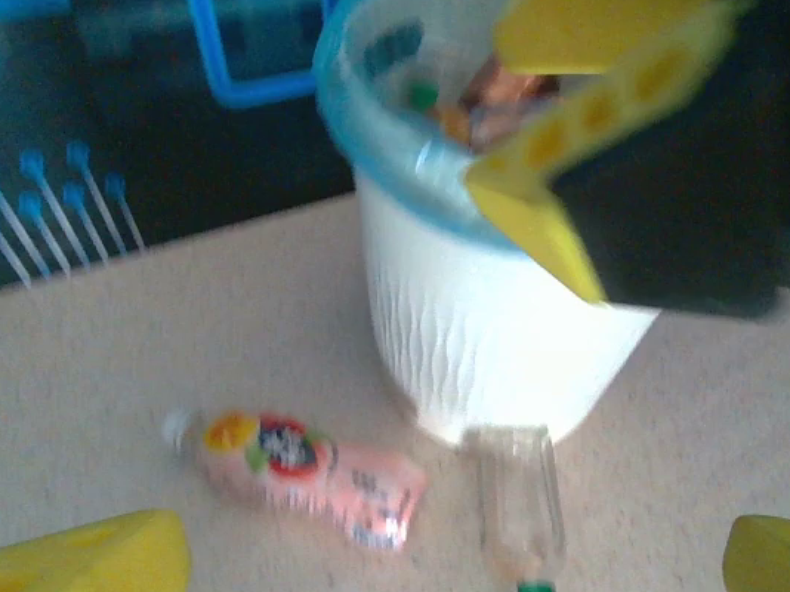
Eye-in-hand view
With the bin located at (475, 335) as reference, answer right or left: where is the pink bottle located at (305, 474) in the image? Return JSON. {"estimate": "left"}
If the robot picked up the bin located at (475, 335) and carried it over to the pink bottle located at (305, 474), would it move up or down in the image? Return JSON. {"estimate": "down"}
